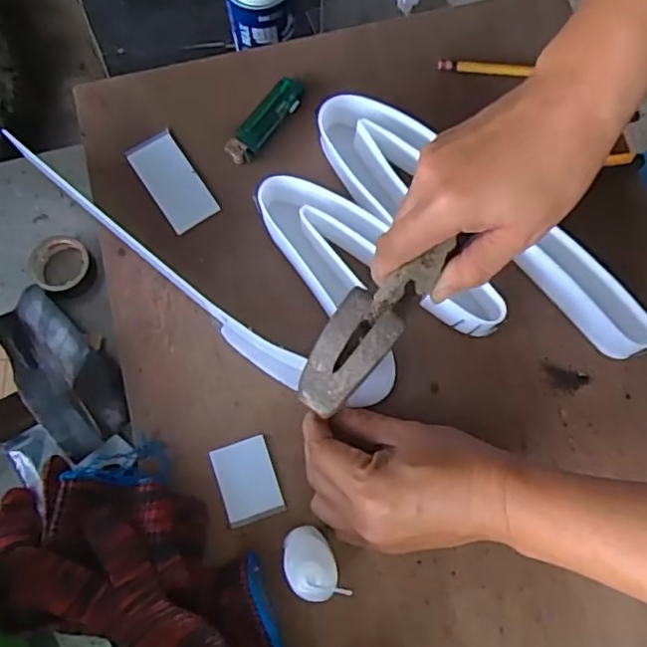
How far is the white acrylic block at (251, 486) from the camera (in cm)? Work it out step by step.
Edges: (235, 442), (259, 519)
True size: about 5.6 cm
Size in pixels = sqrt((259 - 235)^2 + (519 - 442)^2) = 81 px
Focal length: about 630 px
Depth = focal length * true size / size in pixels = 630 * 5.6 / 81 = 43.6 cm
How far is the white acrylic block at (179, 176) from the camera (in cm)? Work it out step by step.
Edges: (146, 140), (201, 223)
True size: about 7.7 cm
Size in pixels = sqrt((201 - 146)^2 + (223 - 140)^2) = 100 px
Depth = focal length * true size / size in pixels = 630 * 7.7 / 100 = 48.5 cm
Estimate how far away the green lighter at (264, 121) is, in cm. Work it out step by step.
Edges: (301, 81), (232, 160)
True size: about 8.3 cm
Size in pixels = sqrt((301 - 232)^2 + (160 - 81)^2) = 105 px
Depth = focal length * true size / size in pixels = 630 * 8.3 / 105 = 49.8 cm
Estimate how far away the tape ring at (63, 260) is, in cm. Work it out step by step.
Edges: (28, 264), (91, 264)
True size: about 4.8 cm
Size in pixels = 91 - 28 = 63 px
Depth = focal length * true size / size in pixels = 630 * 4.8 / 63 = 48.0 cm
